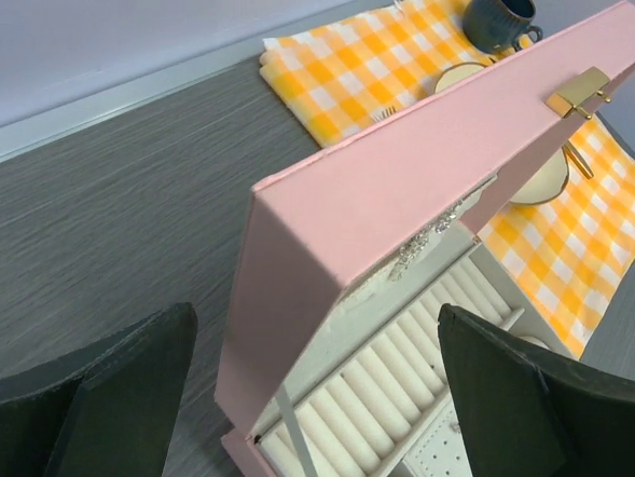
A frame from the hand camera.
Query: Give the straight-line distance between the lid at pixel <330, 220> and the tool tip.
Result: 0.071 metres
